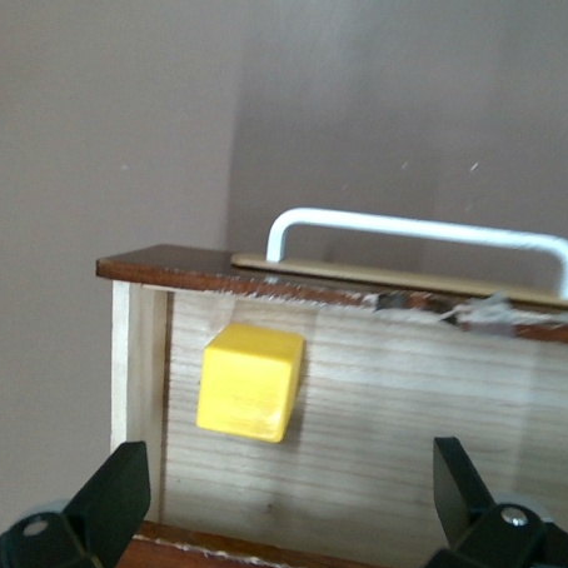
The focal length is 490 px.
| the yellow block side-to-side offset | Left: 27 millimetres |
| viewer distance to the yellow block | 260 millimetres |
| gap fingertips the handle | 130 millimetres |
